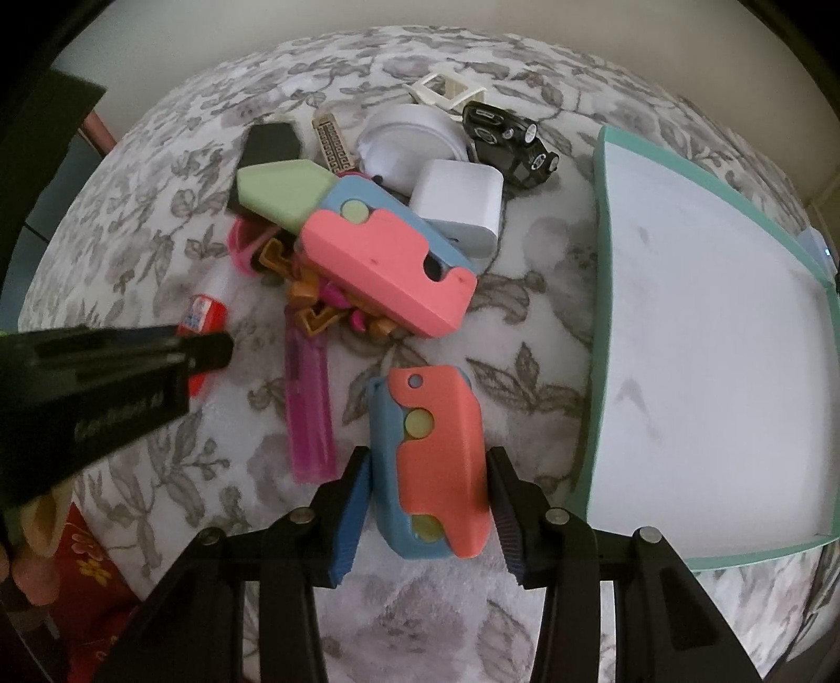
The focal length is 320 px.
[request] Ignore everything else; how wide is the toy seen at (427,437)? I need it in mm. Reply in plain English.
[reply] Somewhere near 39 millimetres.
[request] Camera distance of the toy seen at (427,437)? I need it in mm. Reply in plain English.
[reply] I'd estimate 108 millimetres.
